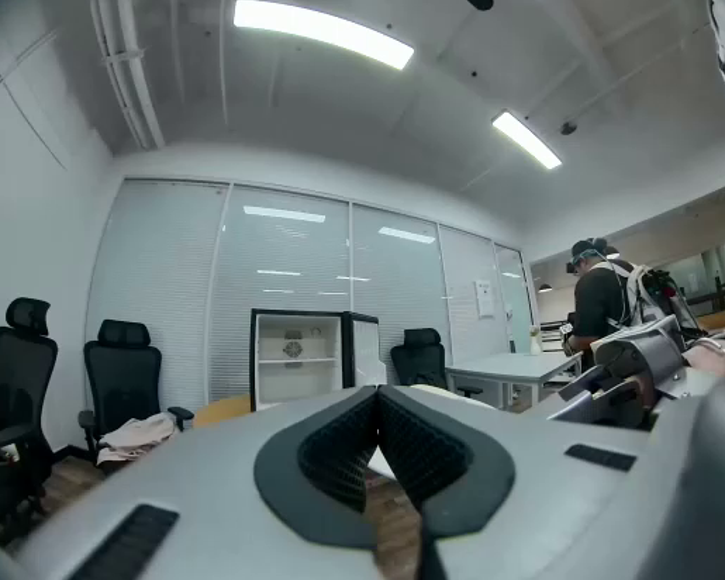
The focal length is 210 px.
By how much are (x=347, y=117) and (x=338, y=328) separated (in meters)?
2.58

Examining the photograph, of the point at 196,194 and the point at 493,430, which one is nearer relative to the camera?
the point at 493,430

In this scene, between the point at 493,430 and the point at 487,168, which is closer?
the point at 493,430

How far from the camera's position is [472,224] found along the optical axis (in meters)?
2.63

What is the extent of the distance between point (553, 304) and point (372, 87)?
4.96 m

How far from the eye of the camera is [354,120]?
2201 millimetres

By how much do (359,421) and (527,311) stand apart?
382.7cm

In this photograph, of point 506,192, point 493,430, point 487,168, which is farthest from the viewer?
point 506,192

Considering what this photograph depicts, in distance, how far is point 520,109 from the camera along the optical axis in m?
1.62

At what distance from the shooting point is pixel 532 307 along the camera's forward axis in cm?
289.8

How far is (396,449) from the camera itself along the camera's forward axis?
0.09 metres

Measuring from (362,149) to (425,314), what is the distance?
195.3 centimetres

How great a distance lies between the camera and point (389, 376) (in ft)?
5.50

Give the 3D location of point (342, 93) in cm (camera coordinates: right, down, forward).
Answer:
(-25.5, -219.5, 185.6)

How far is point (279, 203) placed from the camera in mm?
1664

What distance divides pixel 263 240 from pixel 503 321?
2942 millimetres

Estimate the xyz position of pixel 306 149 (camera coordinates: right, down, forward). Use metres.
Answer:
(-0.583, -1.405, 1.877)

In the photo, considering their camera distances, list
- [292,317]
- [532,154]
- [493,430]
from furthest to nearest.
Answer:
[532,154]
[292,317]
[493,430]

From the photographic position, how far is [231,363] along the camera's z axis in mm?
1277

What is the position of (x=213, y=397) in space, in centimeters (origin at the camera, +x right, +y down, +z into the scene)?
(-99.0, 71.1, 117.3)

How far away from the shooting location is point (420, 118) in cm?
211.3

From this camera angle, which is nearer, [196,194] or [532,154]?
[196,194]

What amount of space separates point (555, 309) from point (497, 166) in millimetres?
3151
